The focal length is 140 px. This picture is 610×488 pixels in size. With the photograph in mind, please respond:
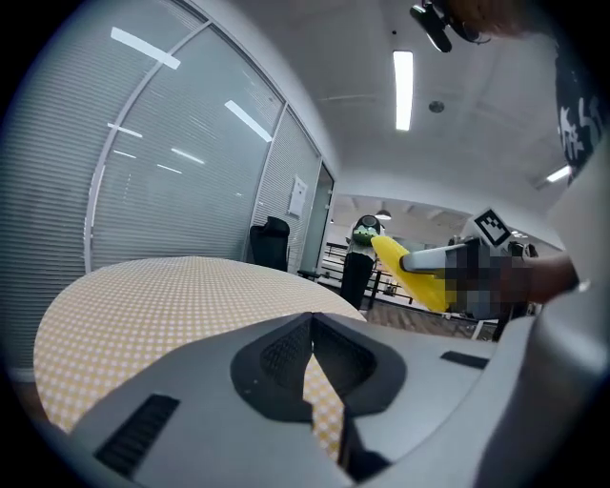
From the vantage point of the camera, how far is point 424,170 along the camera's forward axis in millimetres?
2307

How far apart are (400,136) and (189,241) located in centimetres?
395.7

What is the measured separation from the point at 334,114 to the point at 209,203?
2.900m

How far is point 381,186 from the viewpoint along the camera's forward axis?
8.960ft

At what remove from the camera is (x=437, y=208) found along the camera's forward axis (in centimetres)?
228.0

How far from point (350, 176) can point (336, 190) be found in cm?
43.4

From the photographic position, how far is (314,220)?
270.2 centimetres

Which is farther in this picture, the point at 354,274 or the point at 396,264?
the point at 354,274

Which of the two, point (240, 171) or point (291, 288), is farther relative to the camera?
point (240, 171)

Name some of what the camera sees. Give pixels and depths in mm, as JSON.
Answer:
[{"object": "corn cob", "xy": [420, 287], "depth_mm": 164}]

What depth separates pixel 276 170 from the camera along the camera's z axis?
136.9cm

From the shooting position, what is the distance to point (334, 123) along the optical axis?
91.98 inches

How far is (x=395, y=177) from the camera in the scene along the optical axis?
2601 millimetres

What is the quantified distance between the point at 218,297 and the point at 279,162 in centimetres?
141.3

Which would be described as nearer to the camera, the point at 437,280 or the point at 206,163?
the point at 437,280

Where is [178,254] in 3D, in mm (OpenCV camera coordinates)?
(-791, 69, 718)

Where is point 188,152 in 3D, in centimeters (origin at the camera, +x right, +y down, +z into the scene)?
(-70.2, -54.0, 62.5)

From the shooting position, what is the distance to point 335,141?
2530 mm
